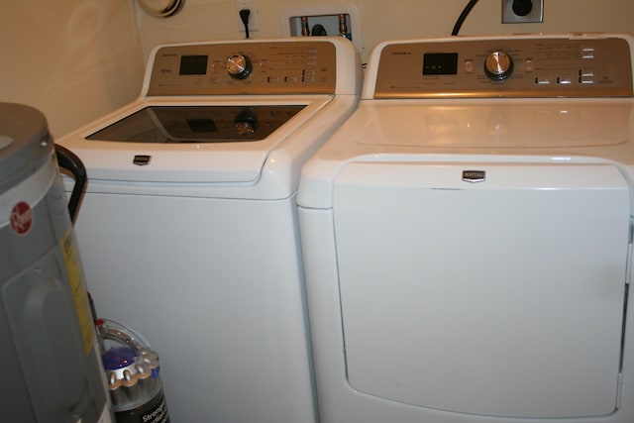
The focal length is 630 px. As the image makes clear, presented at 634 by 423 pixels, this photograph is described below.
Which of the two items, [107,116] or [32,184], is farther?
[107,116]

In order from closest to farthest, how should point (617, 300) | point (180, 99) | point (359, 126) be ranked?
point (617, 300) → point (359, 126) → point (180, 99)

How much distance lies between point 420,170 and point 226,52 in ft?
2.75

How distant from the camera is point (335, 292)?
1260 millimetres

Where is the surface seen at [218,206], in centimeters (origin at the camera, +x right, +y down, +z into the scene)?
(-20, -1, 127)

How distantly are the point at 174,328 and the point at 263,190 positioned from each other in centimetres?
45

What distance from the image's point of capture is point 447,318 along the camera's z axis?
3.98ft

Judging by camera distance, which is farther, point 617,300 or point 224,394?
point 224,394

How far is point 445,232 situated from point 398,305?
19 cm

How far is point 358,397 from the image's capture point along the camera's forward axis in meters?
1.37

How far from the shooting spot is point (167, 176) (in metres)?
1.28

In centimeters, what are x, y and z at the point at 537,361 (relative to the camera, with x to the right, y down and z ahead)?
(42, 29, 121)

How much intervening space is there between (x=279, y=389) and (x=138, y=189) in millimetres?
549

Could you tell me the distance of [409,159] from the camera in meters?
1.17

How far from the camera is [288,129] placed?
54.1 inches

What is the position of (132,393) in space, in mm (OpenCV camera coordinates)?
(-401, 396, 1374)

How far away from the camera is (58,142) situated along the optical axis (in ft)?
4.73

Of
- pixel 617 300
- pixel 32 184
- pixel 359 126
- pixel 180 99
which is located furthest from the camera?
pixel 180 99

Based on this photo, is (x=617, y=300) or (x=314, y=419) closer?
(x=617, y=300)

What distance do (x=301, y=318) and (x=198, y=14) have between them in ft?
3.92

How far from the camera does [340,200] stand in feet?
3.85

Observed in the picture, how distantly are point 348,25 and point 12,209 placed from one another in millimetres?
1391

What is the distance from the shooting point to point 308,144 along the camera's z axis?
1323 mm
